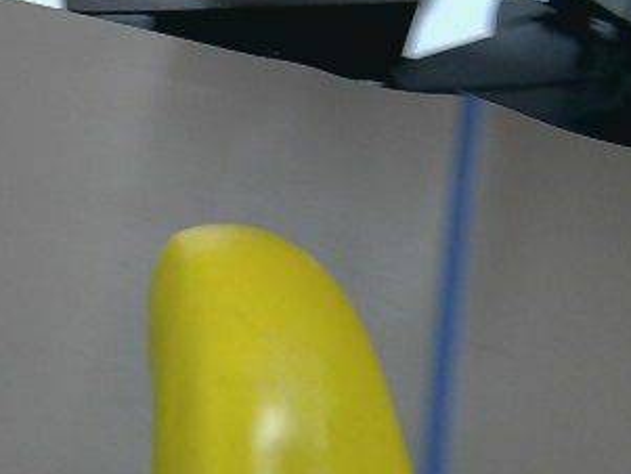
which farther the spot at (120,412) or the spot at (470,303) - the spot at (470,303)
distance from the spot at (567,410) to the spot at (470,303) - 0.062 m
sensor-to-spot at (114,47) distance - 0.505 m
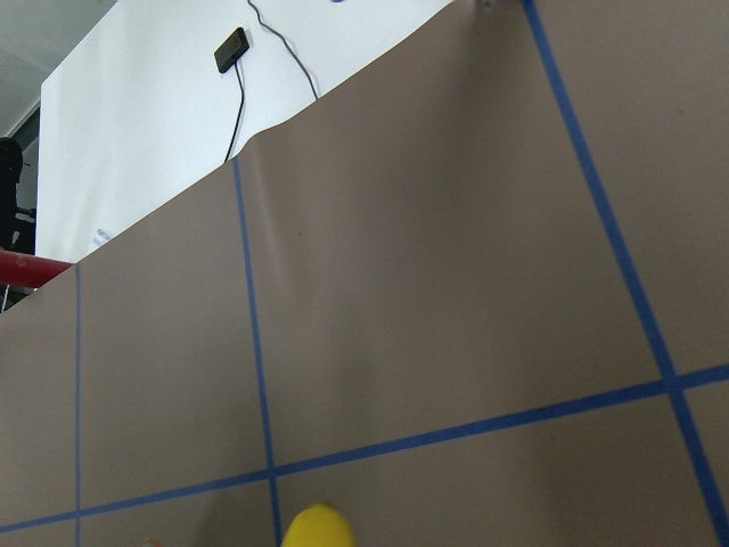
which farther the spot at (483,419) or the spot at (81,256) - the spot at (81,256)
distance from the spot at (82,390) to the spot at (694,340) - 0.831 m
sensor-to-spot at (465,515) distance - 0.445 m
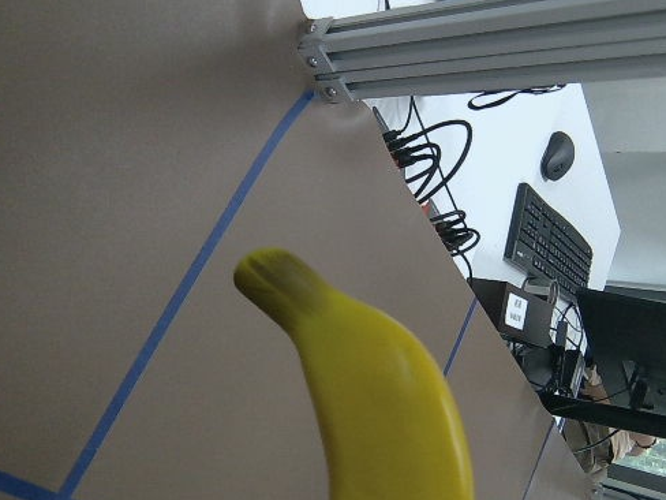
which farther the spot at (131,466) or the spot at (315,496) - the spot at (315,496)
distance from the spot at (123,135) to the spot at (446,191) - 0.605 m
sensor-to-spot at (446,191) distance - 0.935 m
